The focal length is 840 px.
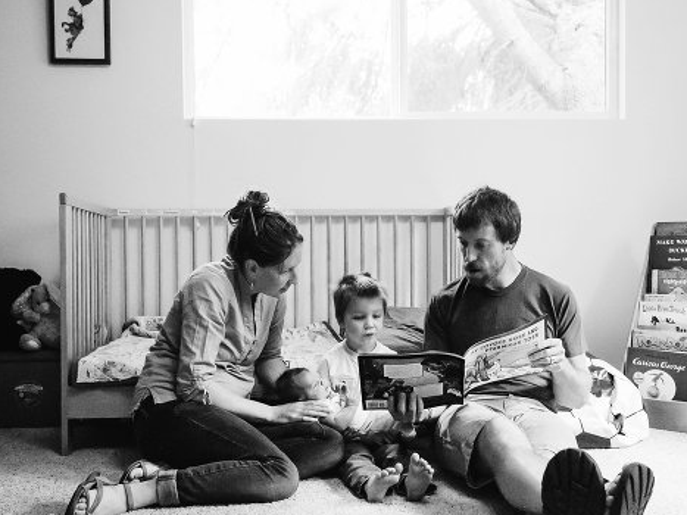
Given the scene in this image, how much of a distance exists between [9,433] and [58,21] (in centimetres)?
154

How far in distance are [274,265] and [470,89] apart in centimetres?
178

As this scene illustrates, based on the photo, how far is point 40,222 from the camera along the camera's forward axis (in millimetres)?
3233

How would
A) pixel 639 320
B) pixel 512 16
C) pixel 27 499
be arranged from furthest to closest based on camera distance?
pixel 512 16
pixel 639 320
pixel 27 499

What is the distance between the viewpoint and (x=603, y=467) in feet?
7.20

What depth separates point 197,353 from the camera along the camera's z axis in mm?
1897

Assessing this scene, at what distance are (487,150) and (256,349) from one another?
1.63 meters

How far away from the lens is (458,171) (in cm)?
332

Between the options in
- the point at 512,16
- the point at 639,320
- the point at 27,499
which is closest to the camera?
the point at 27,499

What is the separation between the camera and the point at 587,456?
130 cm

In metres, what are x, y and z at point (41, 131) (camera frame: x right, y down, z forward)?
(-1.16, -0.48, 3.22)

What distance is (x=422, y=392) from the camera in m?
1.78

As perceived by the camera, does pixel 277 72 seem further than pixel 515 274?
Yes

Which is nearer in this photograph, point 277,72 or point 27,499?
point 27,499

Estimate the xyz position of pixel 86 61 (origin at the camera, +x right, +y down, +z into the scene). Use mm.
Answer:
(-989, -755, 3209)

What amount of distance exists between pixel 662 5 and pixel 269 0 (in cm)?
159

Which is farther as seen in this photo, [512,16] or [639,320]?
[512,16]

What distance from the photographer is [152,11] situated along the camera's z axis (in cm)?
323

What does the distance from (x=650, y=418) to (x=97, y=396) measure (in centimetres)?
172

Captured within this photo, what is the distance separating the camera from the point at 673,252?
9.50 ft

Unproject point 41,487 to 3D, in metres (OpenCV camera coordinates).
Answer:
(-0.73, 0.55, 2.05)

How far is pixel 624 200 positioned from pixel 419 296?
0.92 meters

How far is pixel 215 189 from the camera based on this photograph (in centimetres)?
328
